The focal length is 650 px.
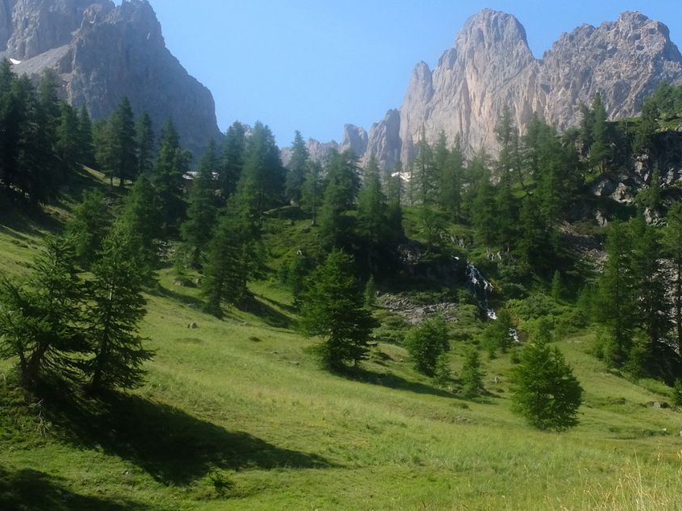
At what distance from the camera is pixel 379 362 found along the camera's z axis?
6107cm

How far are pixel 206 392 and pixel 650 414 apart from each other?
32979 mm

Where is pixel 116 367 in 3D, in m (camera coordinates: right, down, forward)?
(-10.75, 5.34, 31.05)

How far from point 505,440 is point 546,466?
629 cm

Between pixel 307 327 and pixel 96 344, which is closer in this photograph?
pixel 96 344

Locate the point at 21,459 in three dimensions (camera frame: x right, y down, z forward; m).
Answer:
(-11.49, 7.28, 23.41)

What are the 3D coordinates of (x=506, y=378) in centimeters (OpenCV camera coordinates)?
(1492, 1099, 6065)

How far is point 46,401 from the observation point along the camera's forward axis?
27.7 metres

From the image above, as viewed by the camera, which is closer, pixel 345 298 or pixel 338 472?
pixel 338 472

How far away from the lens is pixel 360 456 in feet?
98.1

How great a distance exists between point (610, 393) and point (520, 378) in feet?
62.1

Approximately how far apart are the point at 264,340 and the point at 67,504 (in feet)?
123

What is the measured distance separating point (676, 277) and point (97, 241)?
224 ft

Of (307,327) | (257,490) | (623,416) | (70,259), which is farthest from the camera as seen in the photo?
(307,327)

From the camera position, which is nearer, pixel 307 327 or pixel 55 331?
pixel 55 331

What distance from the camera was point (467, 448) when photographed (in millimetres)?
31377

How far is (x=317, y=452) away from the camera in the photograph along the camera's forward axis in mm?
30100

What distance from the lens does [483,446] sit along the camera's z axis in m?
31.7

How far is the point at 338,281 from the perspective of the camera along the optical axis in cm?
5929

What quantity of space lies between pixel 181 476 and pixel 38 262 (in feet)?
39.1

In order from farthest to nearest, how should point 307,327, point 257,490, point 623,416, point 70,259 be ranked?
point 307,327 > point 623,416 > point 70,259 > point 257,490

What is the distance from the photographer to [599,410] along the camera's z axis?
5024 centimetres

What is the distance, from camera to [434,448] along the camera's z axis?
31.4 meters
